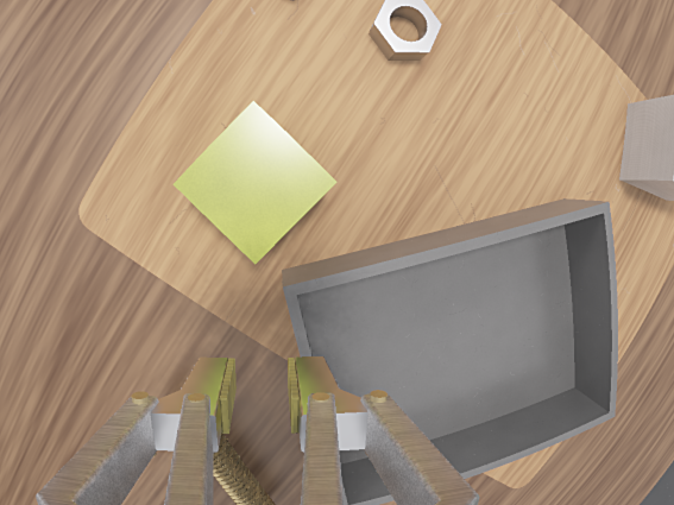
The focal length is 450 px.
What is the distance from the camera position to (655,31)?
0.253 meters

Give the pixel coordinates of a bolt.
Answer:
(244, 487)

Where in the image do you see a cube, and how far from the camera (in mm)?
[254,182], 185 mm

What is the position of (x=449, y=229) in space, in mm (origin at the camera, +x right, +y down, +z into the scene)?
(62, -12, 243)

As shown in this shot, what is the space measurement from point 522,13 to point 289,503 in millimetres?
343

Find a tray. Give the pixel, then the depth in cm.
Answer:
(471, 334), 25.7 cm

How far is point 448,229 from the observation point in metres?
0.244

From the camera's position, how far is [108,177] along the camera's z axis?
0.221 meters

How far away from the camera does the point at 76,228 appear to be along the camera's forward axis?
0.732 feet

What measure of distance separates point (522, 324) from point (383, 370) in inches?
3.58

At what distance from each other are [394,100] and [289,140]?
8.1cm

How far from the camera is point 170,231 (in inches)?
9.05

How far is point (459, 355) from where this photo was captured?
25.8cm

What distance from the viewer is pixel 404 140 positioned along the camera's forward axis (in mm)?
240

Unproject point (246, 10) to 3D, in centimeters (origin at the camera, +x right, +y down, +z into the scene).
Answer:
(-4.6, -13.3, 21.9)

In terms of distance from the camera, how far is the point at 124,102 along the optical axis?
8.57 inches

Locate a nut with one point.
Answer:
(413, 14)
